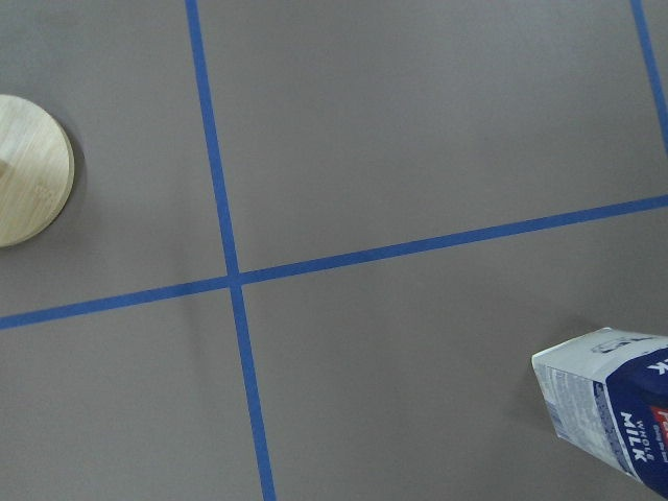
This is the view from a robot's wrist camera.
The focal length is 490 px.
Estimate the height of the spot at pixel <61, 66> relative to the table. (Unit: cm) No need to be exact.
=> 0 centimeters
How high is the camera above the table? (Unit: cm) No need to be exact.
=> 42 centimeters
